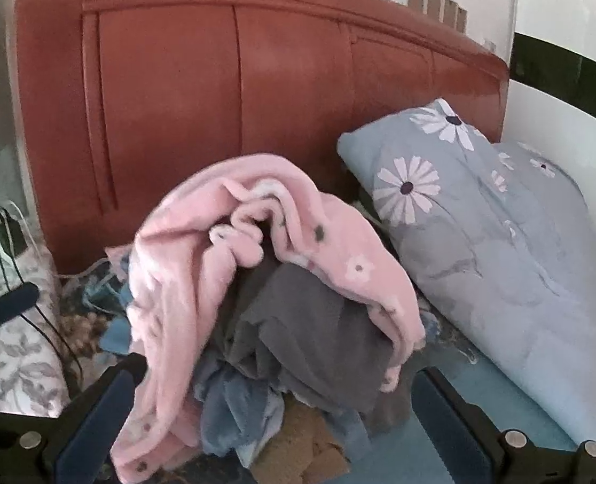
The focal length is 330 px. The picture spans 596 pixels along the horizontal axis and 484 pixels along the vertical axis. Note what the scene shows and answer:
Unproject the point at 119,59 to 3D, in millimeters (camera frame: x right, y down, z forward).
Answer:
(-301, -332, 449)

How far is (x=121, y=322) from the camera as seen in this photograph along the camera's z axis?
1.295 ft

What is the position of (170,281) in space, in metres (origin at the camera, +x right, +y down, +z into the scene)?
(-0.118, 0.036, 0.285)

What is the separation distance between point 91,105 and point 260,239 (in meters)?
0.43

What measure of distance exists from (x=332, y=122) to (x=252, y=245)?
0.56 m

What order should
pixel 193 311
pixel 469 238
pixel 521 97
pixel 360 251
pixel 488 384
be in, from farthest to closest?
1. pixel 521 97
2. pixel 469 238
3. pixel 488 384
4. pixel 360 251
5. pixel 193 311

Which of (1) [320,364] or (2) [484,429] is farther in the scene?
(1) [320,364]

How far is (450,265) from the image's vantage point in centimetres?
60.6

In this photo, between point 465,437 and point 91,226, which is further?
point 91,226

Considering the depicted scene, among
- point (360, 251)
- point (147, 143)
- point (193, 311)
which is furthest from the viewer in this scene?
point (147, 143)

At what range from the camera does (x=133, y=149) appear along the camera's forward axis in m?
0.53

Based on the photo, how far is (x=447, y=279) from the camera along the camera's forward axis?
597 millimetres

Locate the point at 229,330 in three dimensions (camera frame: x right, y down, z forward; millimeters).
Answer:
(-62, 80, 284)

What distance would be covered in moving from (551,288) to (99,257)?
3.366ft

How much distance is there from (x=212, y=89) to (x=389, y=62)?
0.49 meters

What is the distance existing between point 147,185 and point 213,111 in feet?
0.63

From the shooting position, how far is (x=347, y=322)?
1.071 ft

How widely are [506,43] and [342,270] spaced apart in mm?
1801

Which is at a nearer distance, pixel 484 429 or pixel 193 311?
pixel 484 429

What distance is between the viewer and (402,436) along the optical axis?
37.8 centimetres

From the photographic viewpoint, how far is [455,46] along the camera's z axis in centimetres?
90.1

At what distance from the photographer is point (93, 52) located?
16.42 inches

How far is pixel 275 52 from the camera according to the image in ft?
1.97
